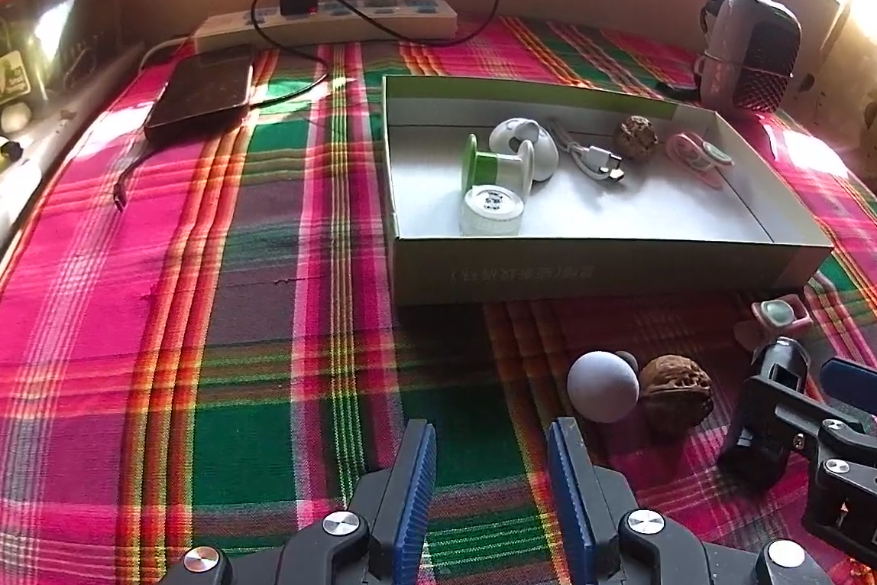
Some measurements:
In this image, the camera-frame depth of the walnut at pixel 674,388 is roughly 15.2 centimetres.
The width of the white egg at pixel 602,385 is 2.5 centimetres.
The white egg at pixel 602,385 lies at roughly 15.1 centimetres from the camera.
